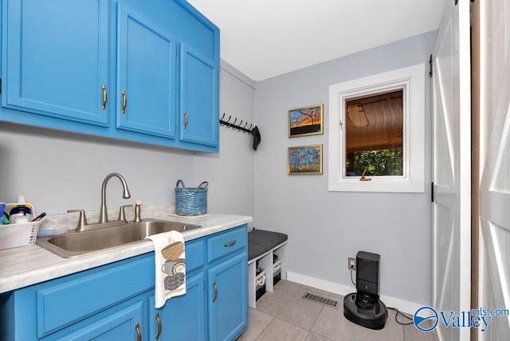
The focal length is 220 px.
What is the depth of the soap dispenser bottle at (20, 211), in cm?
105.0
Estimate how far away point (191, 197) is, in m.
1.77
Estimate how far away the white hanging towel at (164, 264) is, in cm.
110.3
